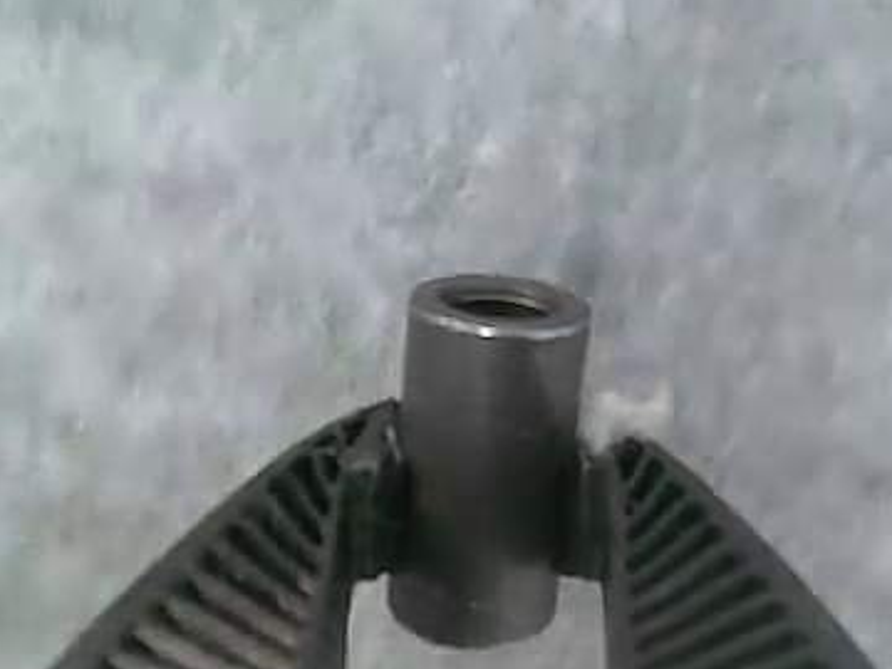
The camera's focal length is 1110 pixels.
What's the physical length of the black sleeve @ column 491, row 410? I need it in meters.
0.041 m
